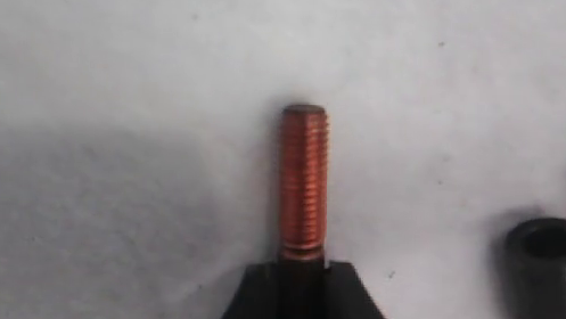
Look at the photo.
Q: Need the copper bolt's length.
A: Looks like 3.0cm.
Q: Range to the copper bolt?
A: 10.7cm.
